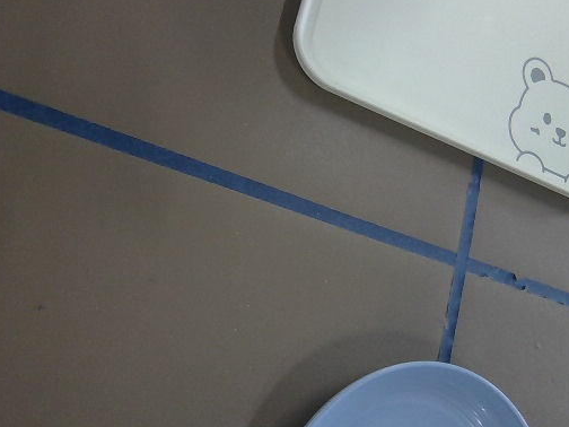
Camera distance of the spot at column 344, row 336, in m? 0.325
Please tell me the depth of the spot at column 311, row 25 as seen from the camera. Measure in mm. 337
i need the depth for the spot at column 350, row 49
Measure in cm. 34.6
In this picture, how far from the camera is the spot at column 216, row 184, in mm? 305
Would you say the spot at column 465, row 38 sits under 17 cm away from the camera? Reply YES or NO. NO
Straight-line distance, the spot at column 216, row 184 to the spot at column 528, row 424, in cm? 27.9
